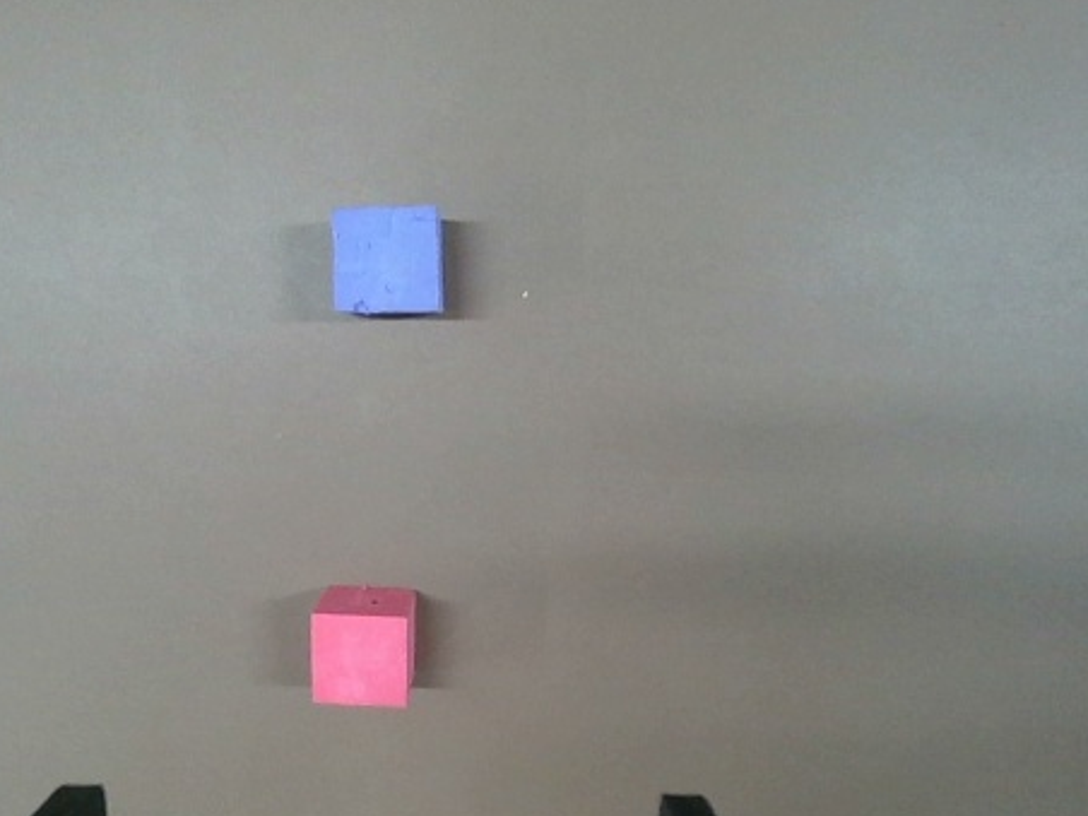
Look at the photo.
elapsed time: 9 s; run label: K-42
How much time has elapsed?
The elapsed time is 9 seconds.
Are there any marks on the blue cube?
Yes, it has a few small dark nicks and marks on its top face.
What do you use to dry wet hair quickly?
A hairdryer.
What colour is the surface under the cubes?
The surface is grey.
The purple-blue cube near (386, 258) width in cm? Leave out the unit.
6
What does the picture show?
Two cubes, one blue and one pink, sit on a plain grey surface, with two dark gripper tips at the bottom edge.
